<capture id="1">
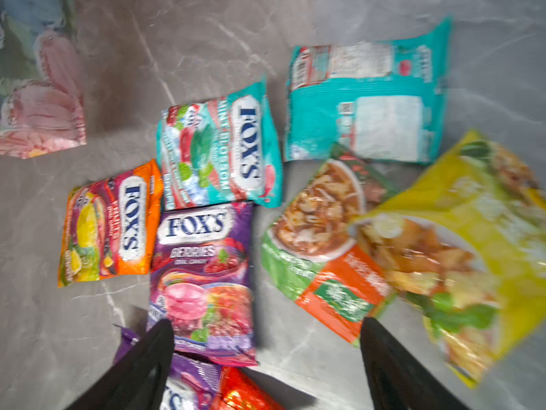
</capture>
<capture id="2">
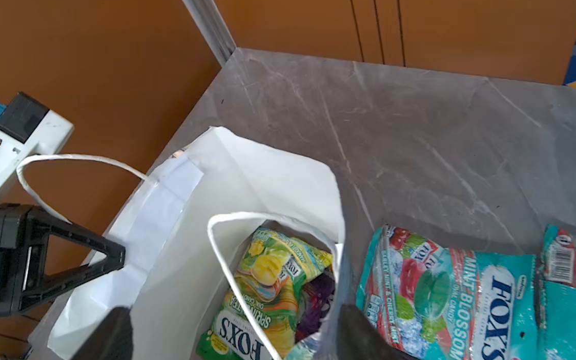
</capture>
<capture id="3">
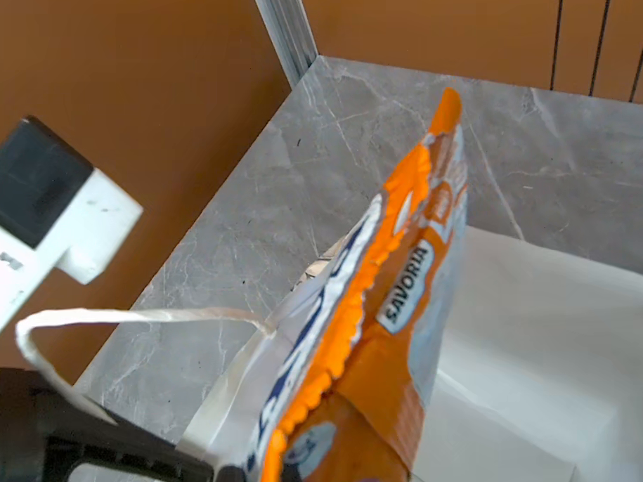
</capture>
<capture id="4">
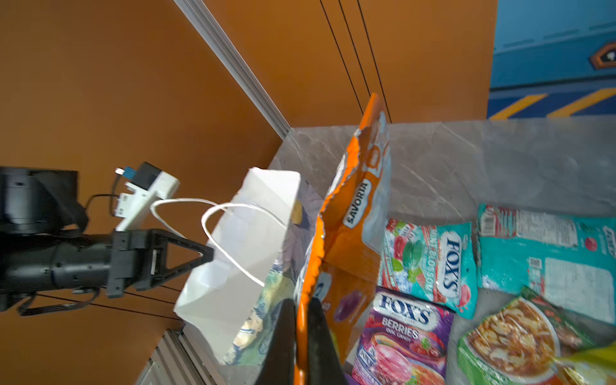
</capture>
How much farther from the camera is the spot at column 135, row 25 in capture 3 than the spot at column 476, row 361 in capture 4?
0.203 m.
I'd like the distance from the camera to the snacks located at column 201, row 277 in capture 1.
0.230 m.
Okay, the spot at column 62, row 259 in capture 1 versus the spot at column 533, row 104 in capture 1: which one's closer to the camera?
The spot at column 533, row 104 in capture 1.
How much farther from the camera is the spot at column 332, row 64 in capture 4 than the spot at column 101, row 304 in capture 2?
0.268 m.
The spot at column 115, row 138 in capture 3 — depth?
0.524 m.
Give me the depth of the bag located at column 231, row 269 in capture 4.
0.324 m.
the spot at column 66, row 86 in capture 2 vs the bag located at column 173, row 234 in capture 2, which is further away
The spot at column 66, row 86 in capture 2.
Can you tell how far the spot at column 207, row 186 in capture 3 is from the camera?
0.666 m.
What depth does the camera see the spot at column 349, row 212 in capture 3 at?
0.557 m.
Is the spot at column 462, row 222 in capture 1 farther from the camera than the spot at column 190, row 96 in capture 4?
No.
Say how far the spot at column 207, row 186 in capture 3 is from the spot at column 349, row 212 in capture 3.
0.228 m.
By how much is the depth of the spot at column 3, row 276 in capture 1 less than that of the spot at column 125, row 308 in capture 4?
0.207 m.
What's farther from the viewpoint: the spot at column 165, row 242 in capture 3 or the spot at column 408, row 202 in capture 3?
The spot at column 165, row 242 in capture 3.
